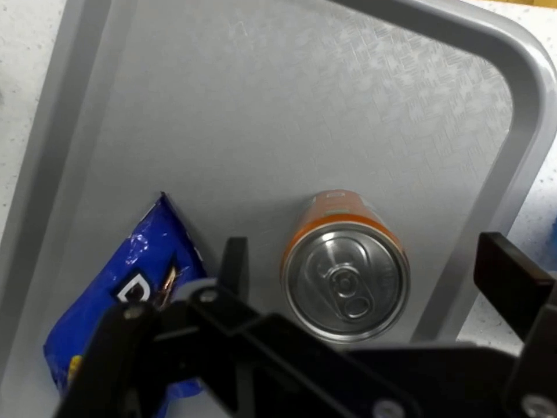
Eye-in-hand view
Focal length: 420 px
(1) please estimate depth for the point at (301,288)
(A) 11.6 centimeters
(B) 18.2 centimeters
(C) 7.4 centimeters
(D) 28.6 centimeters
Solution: B
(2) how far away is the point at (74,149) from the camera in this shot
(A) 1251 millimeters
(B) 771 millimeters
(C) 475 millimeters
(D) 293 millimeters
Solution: D
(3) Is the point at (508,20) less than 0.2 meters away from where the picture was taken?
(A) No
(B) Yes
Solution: A
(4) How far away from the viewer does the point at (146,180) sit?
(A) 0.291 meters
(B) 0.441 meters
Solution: A
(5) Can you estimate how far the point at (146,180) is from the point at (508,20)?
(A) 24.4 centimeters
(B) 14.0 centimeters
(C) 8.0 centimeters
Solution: A
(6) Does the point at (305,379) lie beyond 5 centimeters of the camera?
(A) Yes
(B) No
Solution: A
